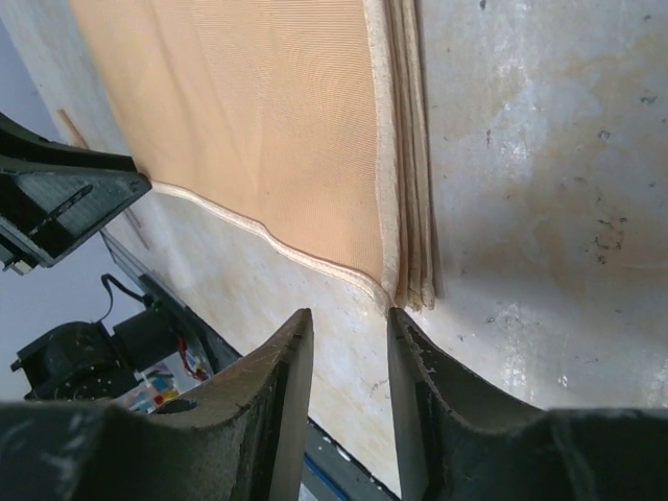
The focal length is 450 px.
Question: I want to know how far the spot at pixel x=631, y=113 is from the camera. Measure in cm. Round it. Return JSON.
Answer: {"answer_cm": 8}

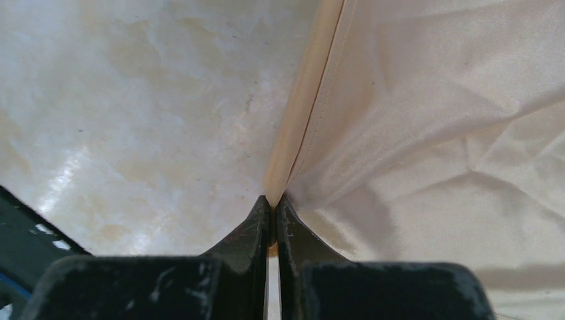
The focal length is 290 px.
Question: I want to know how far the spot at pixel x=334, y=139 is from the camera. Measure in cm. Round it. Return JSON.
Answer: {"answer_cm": 16}

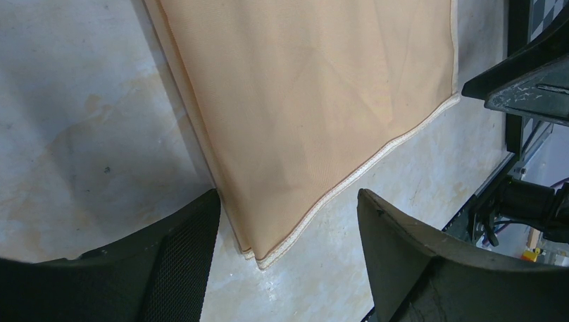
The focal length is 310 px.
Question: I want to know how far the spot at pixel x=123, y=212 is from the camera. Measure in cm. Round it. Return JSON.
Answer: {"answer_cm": 13}

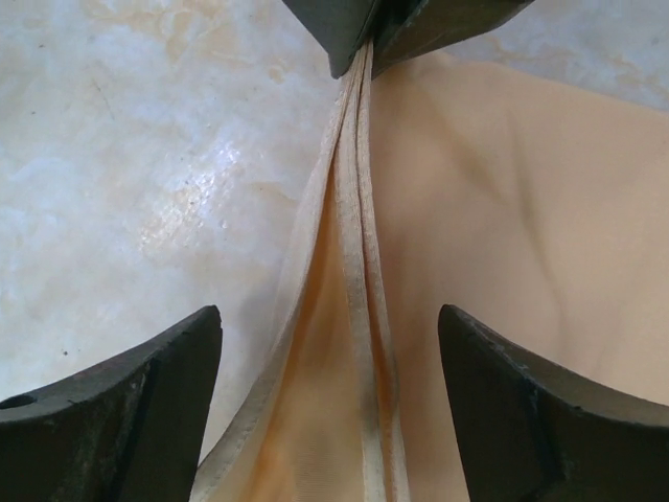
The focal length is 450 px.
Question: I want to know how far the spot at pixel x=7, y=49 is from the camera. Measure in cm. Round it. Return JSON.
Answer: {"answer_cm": 19}

